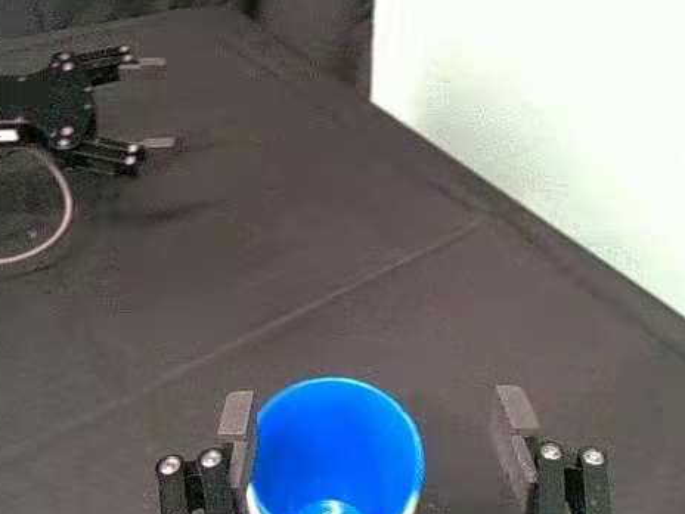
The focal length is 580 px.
blue cup position in the image = (332, 452)
line length the spot at (197, 374) to the spot at (678, 288) = 59 centimetres.
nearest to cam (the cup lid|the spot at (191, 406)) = Not visible.
